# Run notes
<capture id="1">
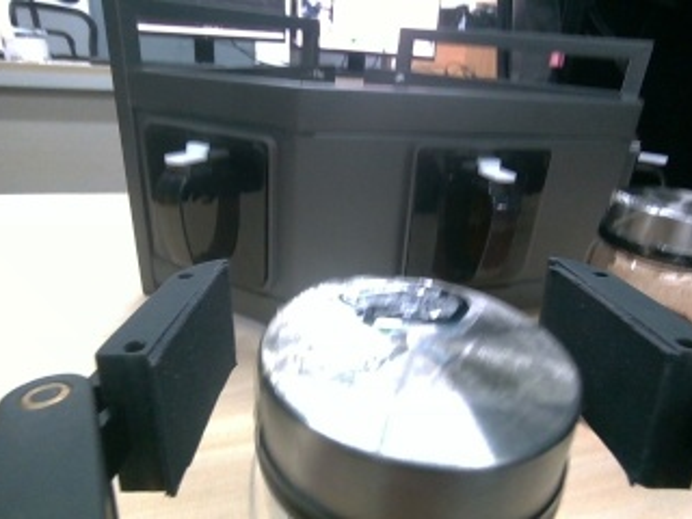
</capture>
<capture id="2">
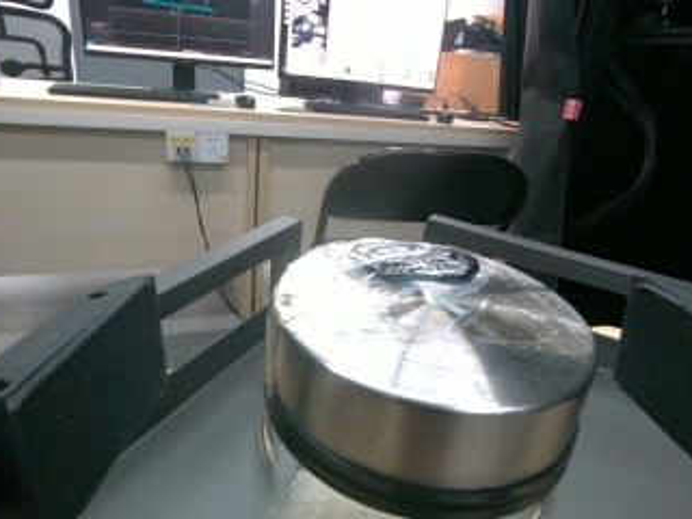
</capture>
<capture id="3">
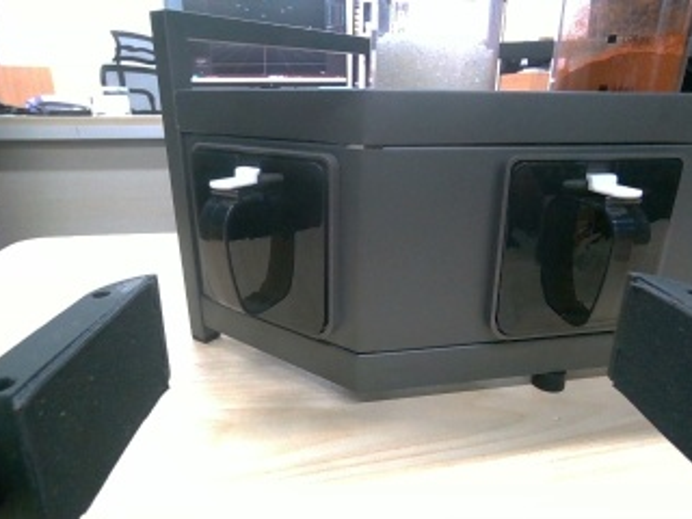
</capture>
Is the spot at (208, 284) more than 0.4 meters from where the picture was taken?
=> No
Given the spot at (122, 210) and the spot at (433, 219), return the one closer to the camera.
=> spot at (433, 219)
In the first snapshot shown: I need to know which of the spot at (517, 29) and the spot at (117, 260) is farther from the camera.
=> spot at (517, 29)
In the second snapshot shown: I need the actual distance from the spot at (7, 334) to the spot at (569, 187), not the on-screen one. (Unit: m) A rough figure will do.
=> 1.8
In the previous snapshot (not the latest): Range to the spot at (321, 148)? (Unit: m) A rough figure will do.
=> 1.6
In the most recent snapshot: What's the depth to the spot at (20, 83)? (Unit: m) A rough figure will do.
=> 3.0
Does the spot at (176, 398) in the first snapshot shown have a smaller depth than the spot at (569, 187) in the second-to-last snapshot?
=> Yes
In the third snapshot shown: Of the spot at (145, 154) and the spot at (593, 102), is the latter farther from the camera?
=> No
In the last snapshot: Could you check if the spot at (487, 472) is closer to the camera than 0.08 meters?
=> No
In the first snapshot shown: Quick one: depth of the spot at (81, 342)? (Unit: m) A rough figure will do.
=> 0.2
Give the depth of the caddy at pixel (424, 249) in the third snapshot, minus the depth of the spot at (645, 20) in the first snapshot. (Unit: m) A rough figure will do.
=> -1.2
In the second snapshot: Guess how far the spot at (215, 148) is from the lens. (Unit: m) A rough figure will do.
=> 1.4
